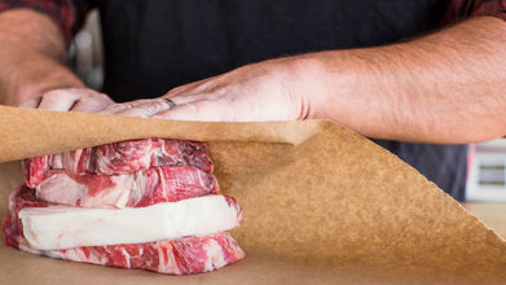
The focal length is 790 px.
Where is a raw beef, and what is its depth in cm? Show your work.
Location: (148, 253)
Edges: (8, 242), (243, 255)
Apparent size = √((243 - 8)² + (255 - 242)²) = 235 px
True size ≈ 18.8 cm
Depth = focal length · true size / apparent size = 790 · 18.8 / 235 = 63.2 cm
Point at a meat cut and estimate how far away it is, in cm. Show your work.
Location: (127, 209)
Edges: (11, 201), (241, 214)
Apparent size = √((241 - 11)² + (214 - 201)²) = 230 px
True size ≈ 18.7 cm
Depth = focal length · true size / apparent size = 790 · 18.7 / 230 = 64.2 cm
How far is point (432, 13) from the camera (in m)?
0.850
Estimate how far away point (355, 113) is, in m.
0.673
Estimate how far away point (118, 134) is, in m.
0.601
